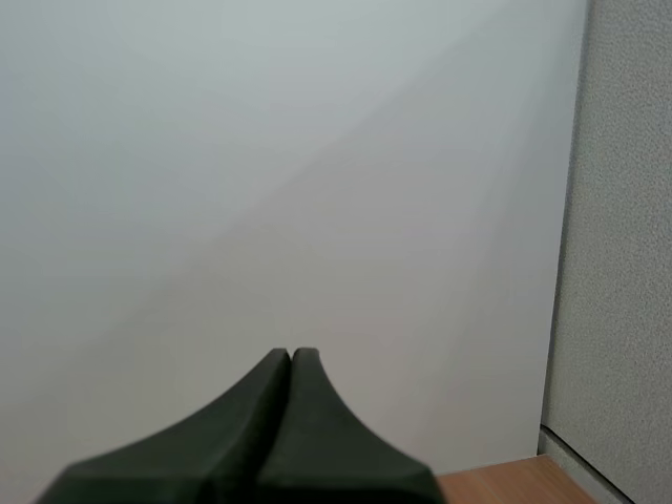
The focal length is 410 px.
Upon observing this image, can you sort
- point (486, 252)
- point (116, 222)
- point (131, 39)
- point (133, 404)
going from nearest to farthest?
point (131, 39), point (116, 222), point (133, 404), point (486, 252)

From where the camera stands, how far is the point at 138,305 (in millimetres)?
390

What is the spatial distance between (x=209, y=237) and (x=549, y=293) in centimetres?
40.6

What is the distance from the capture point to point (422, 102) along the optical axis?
0.405 m

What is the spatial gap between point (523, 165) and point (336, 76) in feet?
0.751

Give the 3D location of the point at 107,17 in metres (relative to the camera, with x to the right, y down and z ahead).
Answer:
(-0.188, -0.193, 0.325)

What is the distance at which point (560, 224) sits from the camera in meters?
0.482

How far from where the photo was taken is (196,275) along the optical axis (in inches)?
15.57

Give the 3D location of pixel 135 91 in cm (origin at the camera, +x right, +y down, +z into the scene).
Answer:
(-17.4, -13.9, 34.3)

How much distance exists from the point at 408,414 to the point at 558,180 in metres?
0.329

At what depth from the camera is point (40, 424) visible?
0.401 metres

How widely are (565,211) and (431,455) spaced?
13.82 inches

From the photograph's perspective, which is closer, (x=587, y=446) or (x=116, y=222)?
(x=116, y=222)

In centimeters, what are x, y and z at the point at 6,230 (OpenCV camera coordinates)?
(-28.9, -2.2, 34.8)

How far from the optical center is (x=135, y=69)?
1.111ft

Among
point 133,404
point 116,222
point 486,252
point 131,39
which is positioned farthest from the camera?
point 486,252

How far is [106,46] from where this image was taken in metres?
0.330

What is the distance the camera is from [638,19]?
391mm

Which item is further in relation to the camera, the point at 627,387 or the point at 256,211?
the point at 627,387

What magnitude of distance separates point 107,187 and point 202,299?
0.133 m

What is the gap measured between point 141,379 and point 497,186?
42.8cm

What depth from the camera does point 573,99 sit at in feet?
1.466

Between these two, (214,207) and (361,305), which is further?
(361,305)
